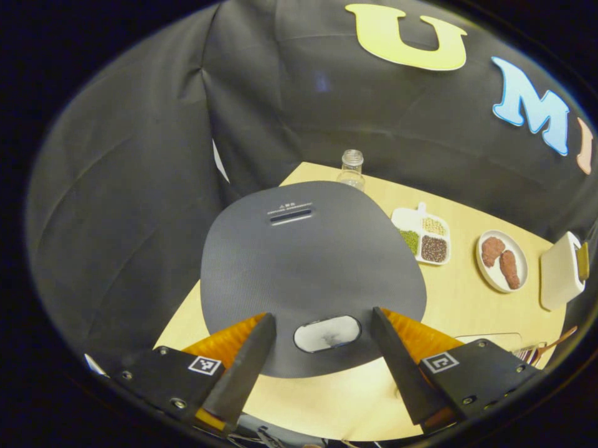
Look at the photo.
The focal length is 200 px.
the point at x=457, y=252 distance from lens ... 37.5 centimeters.
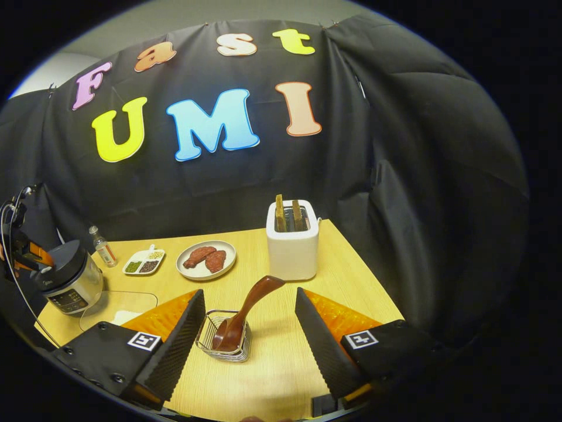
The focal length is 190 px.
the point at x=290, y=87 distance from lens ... 69.9 centimeters.
